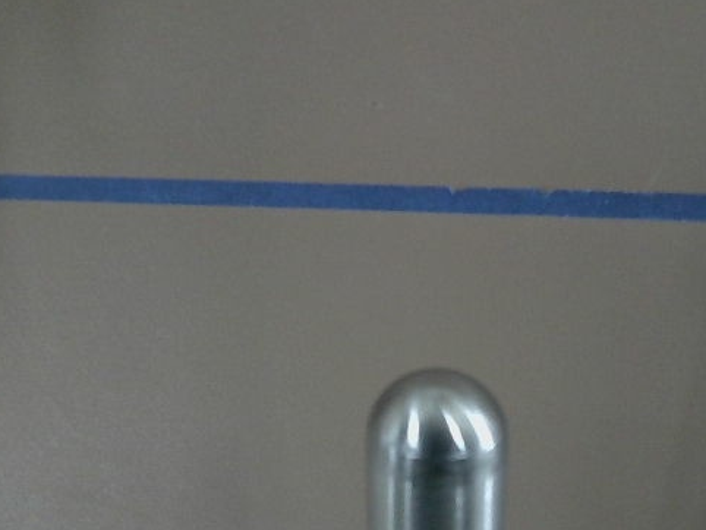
Query: What is the true 3D distance from the spot at pixel <160, 318> to the spot at pixel <569, 464>?
A. 8.8 centimetres
B. 17.0 centimetres
Result: B
Query: Pick the nearer of the spot at pixel <132, 457> and the spot at pixel <372, 49>.
A. the spot at pixel <132, 457>
B. the spot at pixel <372, 49>
Result: B
Query: how far away is the spot at pixel <569, 464> from the camera in this shot
A. 25.6 centimetres
B. 12.1 centimetres
Result: A
Query: What's the distance to the spot at pixel <286, 461> from the camera position?
A. 27.5 centimetres
B. 18.2 centimetres
Result: A
Query: What's the camera depth reading for the spot at pixel <592, 218>?
A. 105.4 centimetres
B. 50.2 centimetres
C. 23.9 centimetres
D. 11.4 centimetres
Result: C
Query: If I'm looking through this camera, how far away is the spot at pixel <160, 318>?
A. 51.2 centimetres
B. 27.4 centimetres
C. 14.6 centimetres
Result: B
Query: The spot at pixel <592, 218> to the spot at pixel <372, 49>, how far?
A. 9.8 centimetres
B. 4.6 centimetres
Result: A
